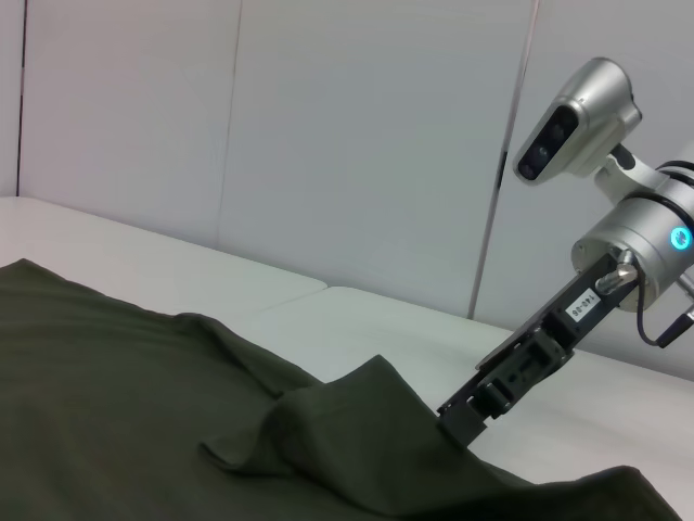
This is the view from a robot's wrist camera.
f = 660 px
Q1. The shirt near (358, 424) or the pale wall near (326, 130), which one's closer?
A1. the shirt

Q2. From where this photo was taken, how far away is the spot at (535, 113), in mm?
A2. 748 millimeters

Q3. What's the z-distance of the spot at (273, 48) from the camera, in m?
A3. 0.877 meters

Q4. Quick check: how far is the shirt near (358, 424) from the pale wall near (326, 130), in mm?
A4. 523 millimeters

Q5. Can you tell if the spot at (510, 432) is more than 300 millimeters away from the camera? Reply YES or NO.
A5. YES

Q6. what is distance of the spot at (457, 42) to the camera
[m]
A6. 0.773 meters

